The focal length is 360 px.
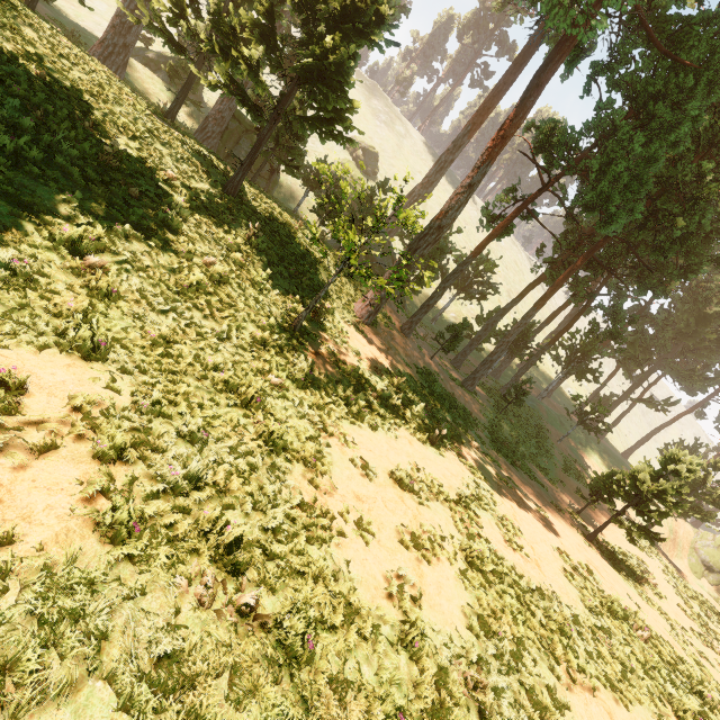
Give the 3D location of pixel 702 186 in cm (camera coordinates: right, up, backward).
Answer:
(2040, 1035, -2144)

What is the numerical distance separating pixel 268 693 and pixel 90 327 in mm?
5986

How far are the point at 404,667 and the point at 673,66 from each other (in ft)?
89.8

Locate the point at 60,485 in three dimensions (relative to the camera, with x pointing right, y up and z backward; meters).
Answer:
(-3.17, -1.33, -3.81)

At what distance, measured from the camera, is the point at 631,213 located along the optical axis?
19.2 meters

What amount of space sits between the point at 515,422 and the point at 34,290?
3040 centimetres

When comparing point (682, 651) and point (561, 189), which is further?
point (561, 189)

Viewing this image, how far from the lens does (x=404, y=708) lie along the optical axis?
411 centimetres

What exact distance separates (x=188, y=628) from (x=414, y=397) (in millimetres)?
12977

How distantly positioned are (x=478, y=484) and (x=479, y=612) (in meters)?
6.21

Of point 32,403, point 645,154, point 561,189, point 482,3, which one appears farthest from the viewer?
point 482,3

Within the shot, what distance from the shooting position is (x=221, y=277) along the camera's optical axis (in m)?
10.5

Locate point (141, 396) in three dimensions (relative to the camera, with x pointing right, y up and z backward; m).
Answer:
(-3.38, -0.56, -5.55)

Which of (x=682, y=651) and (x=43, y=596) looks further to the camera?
(x=682, y=651)

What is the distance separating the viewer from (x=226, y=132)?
1051 inches

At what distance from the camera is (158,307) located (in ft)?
25.9

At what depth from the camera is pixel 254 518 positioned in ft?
16.9

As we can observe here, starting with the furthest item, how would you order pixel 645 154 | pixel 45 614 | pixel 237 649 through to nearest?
pixel 645 154, pixel 237 649, pixel 45 614

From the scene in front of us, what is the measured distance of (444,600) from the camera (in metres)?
6.23

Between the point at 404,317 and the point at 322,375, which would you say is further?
the point at 404,317

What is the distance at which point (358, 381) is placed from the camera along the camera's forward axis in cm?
1252

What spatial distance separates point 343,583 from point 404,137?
276ft

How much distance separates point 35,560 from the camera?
3141 millimetres
